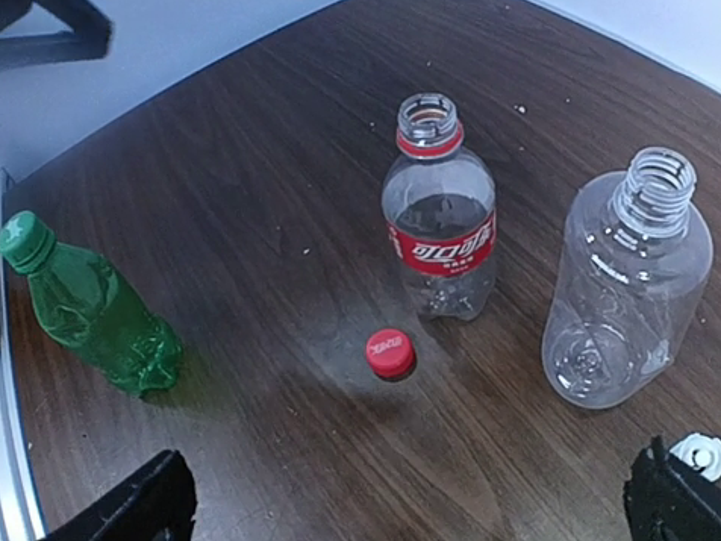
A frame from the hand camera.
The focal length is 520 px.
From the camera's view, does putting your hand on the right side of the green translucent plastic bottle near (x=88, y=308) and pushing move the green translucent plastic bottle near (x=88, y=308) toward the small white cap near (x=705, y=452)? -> no
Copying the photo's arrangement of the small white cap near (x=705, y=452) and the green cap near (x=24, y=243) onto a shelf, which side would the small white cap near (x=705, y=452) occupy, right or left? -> right
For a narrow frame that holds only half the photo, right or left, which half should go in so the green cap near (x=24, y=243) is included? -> left
